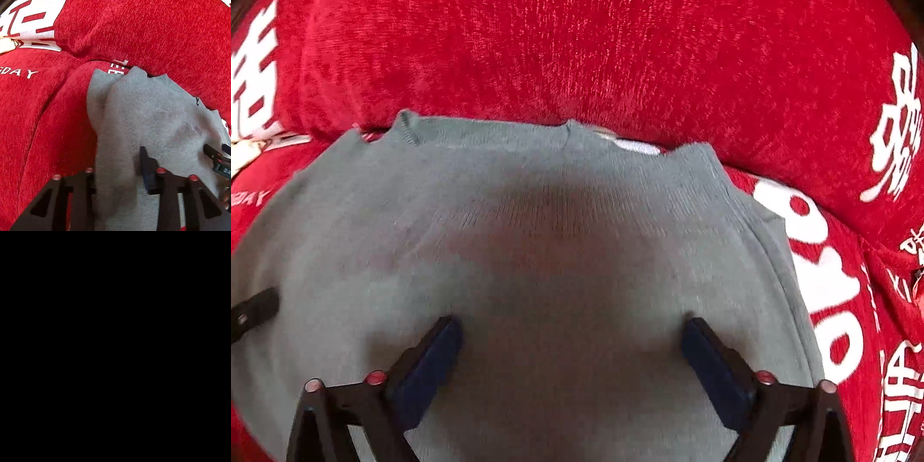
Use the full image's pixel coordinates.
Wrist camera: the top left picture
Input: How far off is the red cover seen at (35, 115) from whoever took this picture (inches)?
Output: roughly 5 in
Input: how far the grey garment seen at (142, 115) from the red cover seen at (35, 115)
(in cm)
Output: roughly 16 cm
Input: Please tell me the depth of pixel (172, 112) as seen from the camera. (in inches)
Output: roughly 7 in
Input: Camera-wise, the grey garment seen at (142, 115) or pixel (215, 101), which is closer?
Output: the grey garment seen at (142, 115)
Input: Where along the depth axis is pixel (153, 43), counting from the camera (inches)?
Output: roughly 6 in
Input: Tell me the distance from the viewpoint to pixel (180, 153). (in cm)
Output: roughly 13 cm
